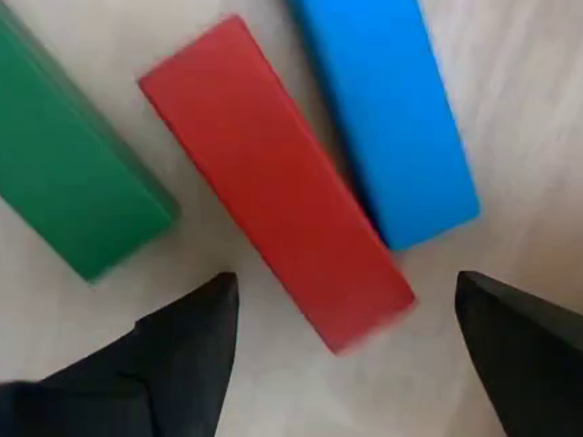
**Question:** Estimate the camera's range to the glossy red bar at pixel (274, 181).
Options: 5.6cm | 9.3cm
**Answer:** 9.3cm

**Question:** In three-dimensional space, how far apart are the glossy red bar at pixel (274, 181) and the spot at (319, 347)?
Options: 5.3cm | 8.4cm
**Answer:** 5.3cm

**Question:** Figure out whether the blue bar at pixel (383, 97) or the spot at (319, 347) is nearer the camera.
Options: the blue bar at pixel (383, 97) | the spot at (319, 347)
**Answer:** the blue bar at pixel (383, 97)

